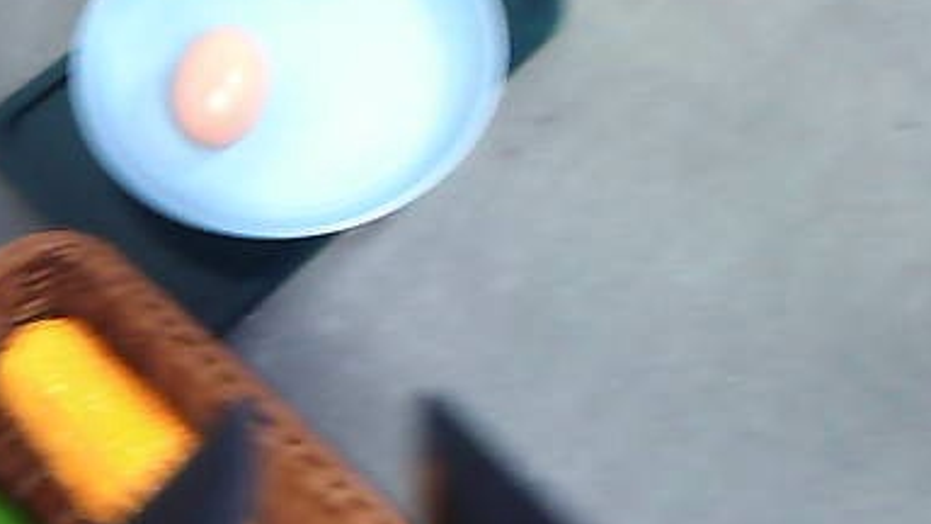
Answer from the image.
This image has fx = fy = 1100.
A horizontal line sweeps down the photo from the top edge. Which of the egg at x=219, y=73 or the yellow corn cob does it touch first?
The egg
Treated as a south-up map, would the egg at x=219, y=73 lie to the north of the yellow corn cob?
No
